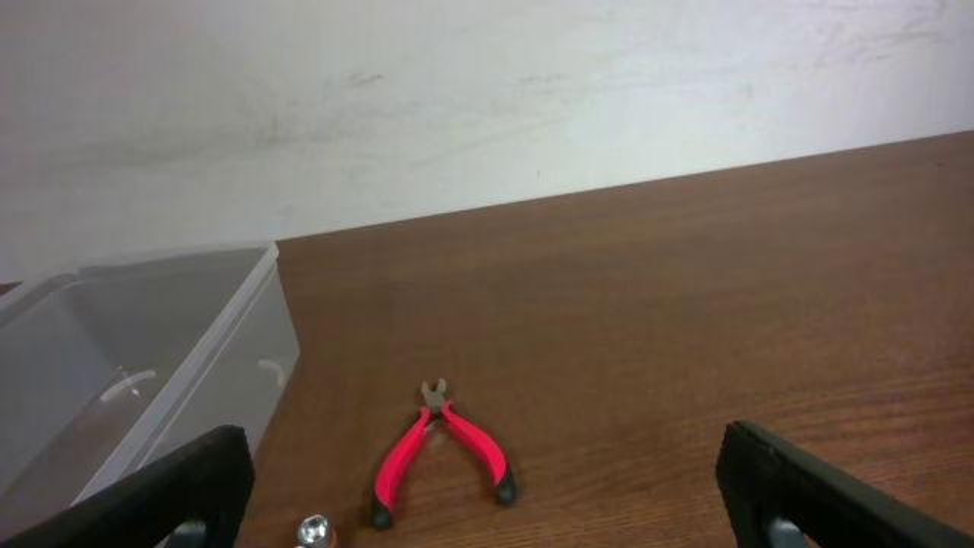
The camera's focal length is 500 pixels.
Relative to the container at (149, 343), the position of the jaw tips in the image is lower.
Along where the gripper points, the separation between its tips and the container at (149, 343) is 10.7 inches.
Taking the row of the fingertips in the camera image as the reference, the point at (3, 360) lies above it.
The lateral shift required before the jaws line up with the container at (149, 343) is 11.2 inches to the left.
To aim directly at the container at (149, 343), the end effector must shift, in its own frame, down.
